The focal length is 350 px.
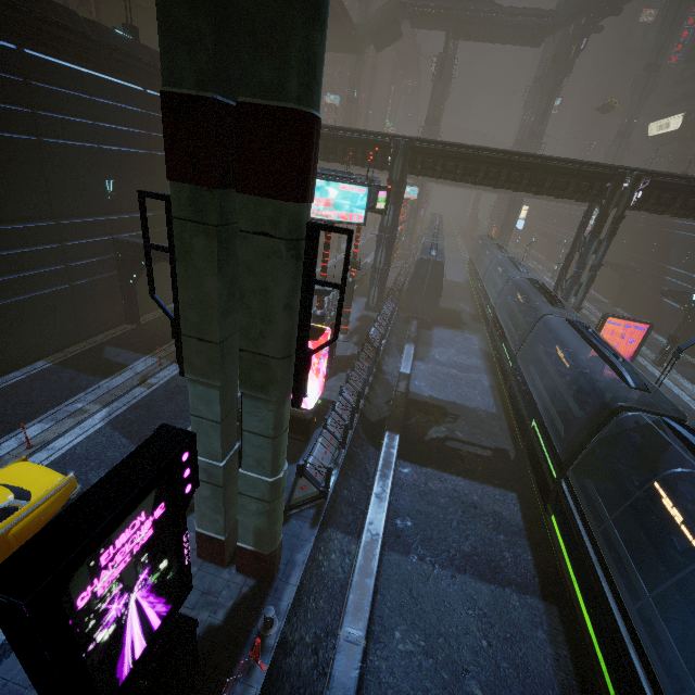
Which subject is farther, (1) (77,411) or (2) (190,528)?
(1) (77,411)

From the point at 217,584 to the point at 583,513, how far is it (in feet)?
32.7

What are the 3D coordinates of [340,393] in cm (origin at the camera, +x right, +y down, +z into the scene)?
(-31, 205, 1544)

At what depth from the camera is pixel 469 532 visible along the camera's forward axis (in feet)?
40.5

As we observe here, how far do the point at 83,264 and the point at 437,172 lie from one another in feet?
68.2

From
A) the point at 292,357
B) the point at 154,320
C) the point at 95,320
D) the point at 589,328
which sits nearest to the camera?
the point at 292,357

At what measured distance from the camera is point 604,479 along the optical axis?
1116 cm

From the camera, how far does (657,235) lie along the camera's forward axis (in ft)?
122

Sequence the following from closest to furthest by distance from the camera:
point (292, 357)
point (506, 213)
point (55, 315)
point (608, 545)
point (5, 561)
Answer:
point (5, 561) < point (292, 357) < point (608, 545) < point (55, 315) < point (506, 213)

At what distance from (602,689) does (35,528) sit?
47.3 ft

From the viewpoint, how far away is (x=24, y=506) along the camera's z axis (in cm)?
809

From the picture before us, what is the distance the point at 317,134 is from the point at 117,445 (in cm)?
1239

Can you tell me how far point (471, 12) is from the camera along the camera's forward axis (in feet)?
145

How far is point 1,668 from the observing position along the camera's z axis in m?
6.85

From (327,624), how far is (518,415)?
12.2 meters

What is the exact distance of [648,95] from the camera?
55375mm

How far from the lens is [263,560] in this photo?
27.8 ft

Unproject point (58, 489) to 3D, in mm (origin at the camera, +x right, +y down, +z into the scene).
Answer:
(-7294, 3572, 8758)

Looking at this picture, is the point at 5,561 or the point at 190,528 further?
the point at 190,528

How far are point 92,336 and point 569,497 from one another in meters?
22.4

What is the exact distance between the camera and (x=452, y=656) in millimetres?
9000

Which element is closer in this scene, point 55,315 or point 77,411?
point 77,411

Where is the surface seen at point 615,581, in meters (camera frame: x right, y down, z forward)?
(6.15, 5.37, 7.98)
